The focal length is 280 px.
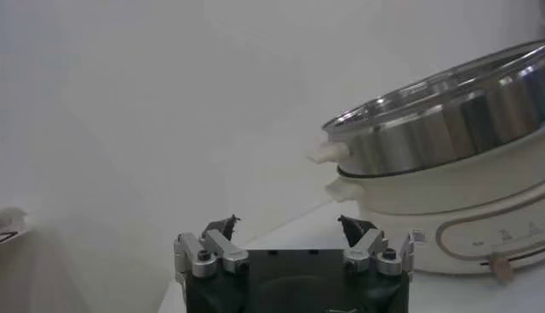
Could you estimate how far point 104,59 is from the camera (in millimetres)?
608

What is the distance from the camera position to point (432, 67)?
0.759 m

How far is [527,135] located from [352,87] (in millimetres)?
483

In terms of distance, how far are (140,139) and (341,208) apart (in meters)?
0.497

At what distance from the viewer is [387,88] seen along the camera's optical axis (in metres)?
0.742

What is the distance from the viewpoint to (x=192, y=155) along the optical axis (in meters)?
0.666

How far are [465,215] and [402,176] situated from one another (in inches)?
3.02

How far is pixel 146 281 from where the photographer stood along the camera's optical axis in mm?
676

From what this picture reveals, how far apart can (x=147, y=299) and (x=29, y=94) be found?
53.3cm

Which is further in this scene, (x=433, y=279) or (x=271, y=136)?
(x=271, y=136)

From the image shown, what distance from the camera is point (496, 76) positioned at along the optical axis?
0.876 feet

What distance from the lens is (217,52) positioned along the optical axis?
0.654 m

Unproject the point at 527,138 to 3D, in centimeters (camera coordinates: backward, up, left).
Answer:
(-27.3, 1.9, -25.0)

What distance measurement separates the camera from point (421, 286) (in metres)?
0.350

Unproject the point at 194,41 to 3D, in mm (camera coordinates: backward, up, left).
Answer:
(-642, 268, 183)

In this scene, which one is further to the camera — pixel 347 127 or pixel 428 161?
pixel 347 127

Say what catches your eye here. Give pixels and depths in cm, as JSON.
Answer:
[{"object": "steamer", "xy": [444, 145], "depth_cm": 28.9}]

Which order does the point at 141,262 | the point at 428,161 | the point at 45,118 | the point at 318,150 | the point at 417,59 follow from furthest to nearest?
the point at 417,59, the point at 141,262, the point at 45,118, the point at 318,150, the point at 428,161
